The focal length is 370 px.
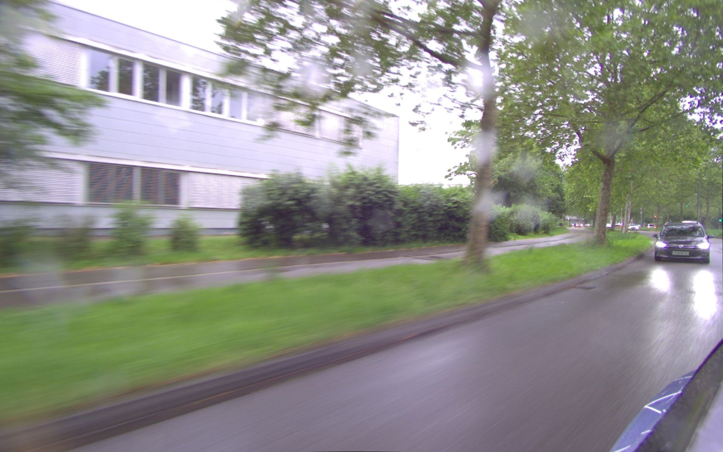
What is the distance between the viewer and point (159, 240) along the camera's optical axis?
13557 millimetres

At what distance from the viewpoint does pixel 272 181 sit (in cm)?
1400

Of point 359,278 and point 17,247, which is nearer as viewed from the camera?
point 359,278

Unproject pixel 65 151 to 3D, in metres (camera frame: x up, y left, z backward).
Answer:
(2.87, 12.47, -16.02)

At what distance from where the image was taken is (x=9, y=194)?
1482cm

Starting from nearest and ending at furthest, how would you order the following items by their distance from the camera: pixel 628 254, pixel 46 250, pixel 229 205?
pixel 46 250, pixel 628 254, pixel 229 205

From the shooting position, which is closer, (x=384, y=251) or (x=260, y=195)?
(x=260, y=195)

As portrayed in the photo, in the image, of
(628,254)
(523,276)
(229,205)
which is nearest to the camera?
(523,276)

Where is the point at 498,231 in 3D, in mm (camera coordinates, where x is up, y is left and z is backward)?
(-633, -9471, -24955)

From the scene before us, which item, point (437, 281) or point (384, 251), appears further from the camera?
point (384, 251)

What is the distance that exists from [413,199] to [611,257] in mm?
8657

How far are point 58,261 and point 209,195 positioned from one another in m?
10.7

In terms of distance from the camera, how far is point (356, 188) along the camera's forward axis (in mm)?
16827

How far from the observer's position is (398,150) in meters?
31.6

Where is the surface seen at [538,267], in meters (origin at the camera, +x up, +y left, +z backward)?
(-1.31, -5.43, -11.15)

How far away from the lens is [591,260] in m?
12.3

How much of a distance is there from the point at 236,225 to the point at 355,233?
507cm

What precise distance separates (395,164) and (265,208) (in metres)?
18.3

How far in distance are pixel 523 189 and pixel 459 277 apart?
128 feet

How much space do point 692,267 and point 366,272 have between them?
1201 cm

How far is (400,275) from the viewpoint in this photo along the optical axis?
874 centimetres

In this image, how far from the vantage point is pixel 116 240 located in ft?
34.8

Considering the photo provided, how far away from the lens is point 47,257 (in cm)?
948
